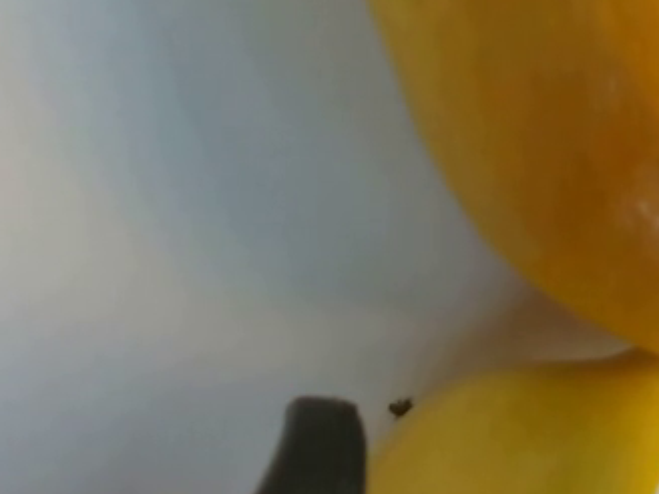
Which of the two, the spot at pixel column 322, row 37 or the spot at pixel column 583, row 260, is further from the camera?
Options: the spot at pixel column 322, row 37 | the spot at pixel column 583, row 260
the spot at pixel column 322, row 37

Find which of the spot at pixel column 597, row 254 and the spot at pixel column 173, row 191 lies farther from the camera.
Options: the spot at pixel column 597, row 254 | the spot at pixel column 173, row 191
the spot at pixel column 173, row 191

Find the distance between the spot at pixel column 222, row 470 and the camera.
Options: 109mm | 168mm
168mm

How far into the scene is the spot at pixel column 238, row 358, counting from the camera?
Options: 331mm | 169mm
169mm

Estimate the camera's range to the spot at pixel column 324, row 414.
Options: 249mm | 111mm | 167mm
111mm

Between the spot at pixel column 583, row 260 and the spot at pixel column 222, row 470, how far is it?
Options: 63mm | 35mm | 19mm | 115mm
63mm

